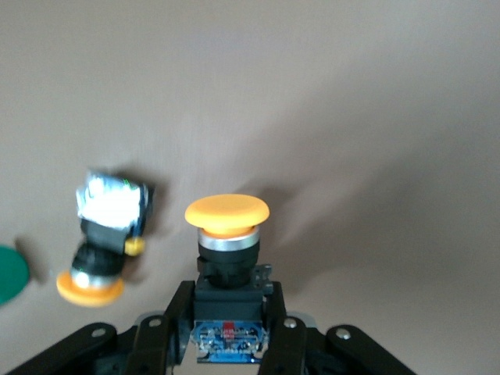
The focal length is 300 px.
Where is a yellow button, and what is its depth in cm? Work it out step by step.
Position in the image: (224, 215)
Edge pixels: (185, 216), (268, 216)
Span in pixels = 268 - 185 = 83 px
True span ≈ 3.7 cm
Depth = focal length * true span / span in pixels = 300 * 3.7 / 83 = 13.4 cm
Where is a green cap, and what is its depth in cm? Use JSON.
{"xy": [14, 273], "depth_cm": 20.1}
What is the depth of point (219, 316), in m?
0.138
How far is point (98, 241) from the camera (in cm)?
17.6
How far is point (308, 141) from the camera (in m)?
0.190
